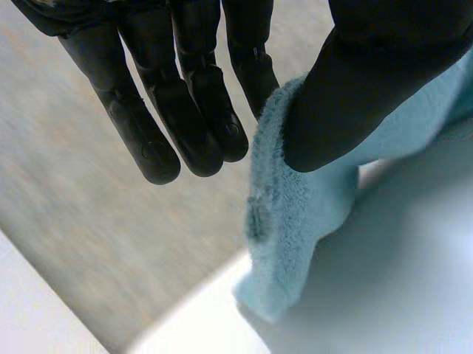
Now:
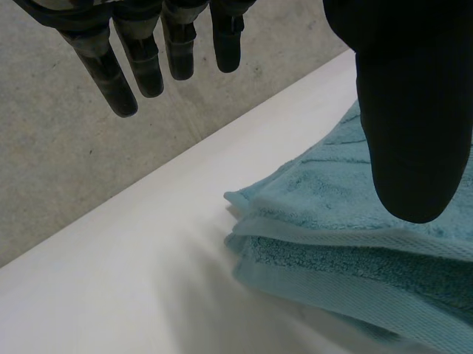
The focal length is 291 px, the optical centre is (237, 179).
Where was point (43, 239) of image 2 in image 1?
[194, 291]
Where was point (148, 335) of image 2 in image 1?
out of view
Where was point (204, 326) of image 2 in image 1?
out of view
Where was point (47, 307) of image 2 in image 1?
out of view
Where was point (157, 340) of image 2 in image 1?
out of view
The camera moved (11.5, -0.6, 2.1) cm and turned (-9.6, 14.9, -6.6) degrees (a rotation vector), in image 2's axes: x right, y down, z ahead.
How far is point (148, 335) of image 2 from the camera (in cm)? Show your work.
Match in image 1: out of view, so can't triangulate
Depth ≈ 26.6 cm
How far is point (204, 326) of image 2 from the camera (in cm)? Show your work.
Match in image 1: out of view, so can't triangulate
Depth ≈ 25.7 cm
